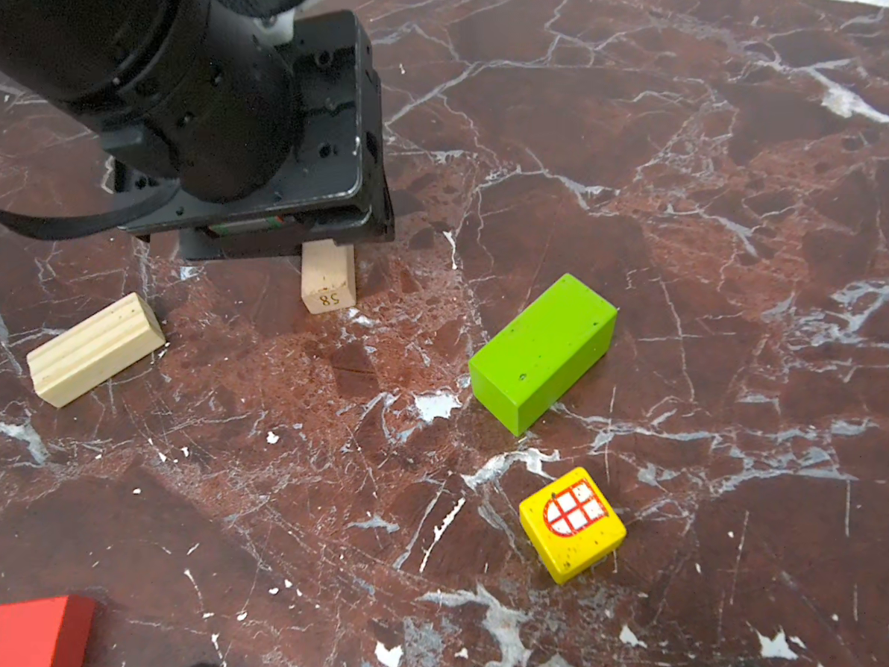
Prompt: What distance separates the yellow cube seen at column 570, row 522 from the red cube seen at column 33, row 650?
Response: 20.8 cm

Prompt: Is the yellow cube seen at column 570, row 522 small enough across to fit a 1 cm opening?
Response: no

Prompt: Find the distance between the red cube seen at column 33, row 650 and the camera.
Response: 19.1 cm

